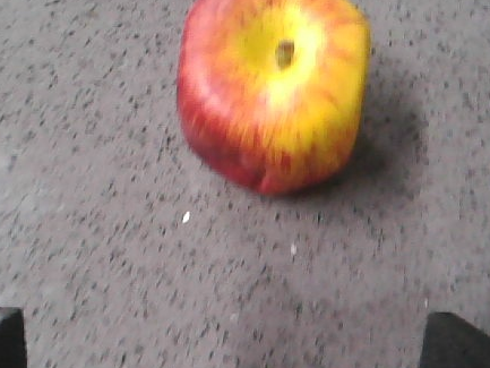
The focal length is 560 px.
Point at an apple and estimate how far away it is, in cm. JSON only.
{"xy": [276, 46], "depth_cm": 17.8}
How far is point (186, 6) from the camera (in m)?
0.246
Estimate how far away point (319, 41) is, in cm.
17.4
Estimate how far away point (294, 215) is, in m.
0.222
